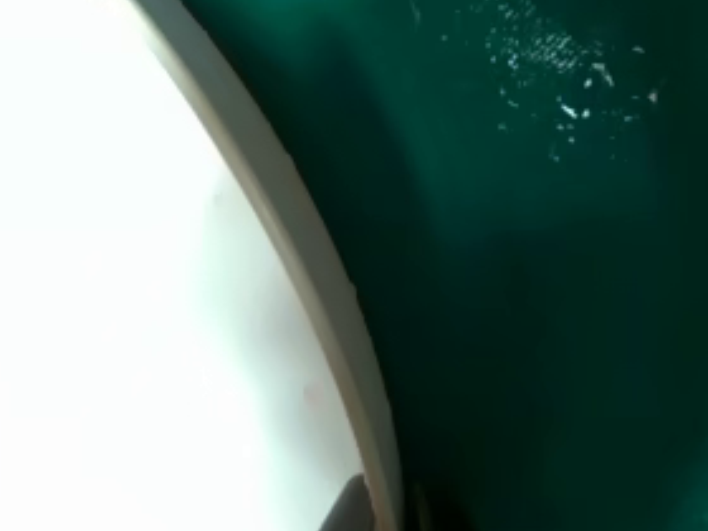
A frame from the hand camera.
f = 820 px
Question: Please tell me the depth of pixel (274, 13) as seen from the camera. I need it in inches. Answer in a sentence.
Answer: From the viewpoint of this photo, pixel (274, 13) is 3.4 in away.

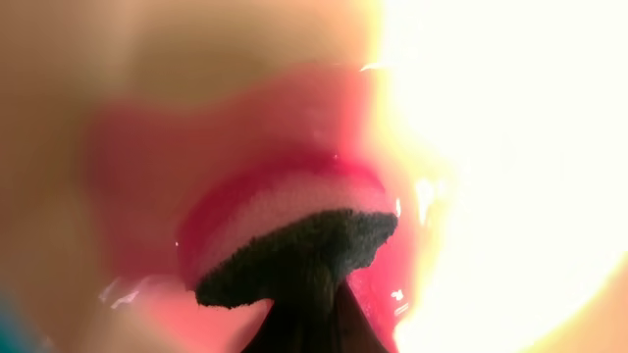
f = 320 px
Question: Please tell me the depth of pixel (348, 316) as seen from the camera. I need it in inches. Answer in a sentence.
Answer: From the viewpoint of this photo, pixel (348, 316) is 2.7 in away.

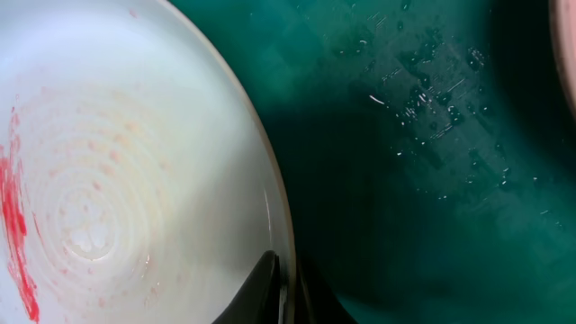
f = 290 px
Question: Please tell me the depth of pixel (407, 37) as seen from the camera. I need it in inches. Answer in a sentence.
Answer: From the viewpoint of this photo, pixel (407, 37) is 3.5 in away.

